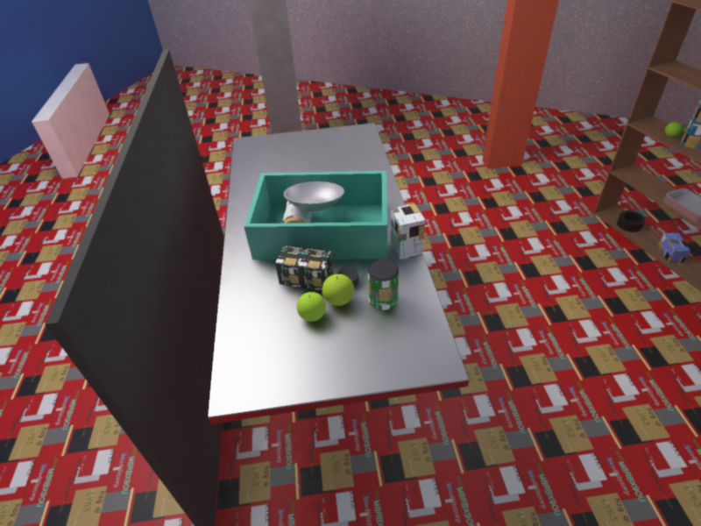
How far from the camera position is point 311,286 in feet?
4.14

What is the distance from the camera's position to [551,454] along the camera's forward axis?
5.220 feet

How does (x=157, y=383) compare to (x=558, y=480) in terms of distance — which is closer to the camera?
(x=157, y=383)

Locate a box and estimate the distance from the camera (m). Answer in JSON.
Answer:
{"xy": [303, 267], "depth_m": 1.220}

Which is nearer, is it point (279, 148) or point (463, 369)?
point (463, 369)

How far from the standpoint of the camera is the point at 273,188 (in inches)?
58.74

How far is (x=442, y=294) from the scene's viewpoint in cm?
213.8

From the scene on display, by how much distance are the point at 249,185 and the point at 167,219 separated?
338 millimetres

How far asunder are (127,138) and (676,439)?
190.8 cm

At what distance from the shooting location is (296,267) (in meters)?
1.23

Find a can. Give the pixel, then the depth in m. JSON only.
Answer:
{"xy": [383, 284], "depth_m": 1.137}

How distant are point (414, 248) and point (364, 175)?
289mm

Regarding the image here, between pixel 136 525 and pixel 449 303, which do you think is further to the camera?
pixel 449 303

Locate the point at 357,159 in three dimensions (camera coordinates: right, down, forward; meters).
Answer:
(0.024, -0.373, 1.734)

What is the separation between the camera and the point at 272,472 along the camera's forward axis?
5.219 ft

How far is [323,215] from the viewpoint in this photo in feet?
4.91

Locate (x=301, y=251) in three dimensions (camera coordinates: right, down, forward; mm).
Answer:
(-127, -31, 1265)

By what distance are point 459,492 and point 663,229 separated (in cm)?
172.8

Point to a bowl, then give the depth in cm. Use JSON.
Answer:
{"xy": [314, 195], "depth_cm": 144.5}

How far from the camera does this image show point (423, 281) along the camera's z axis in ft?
4.16
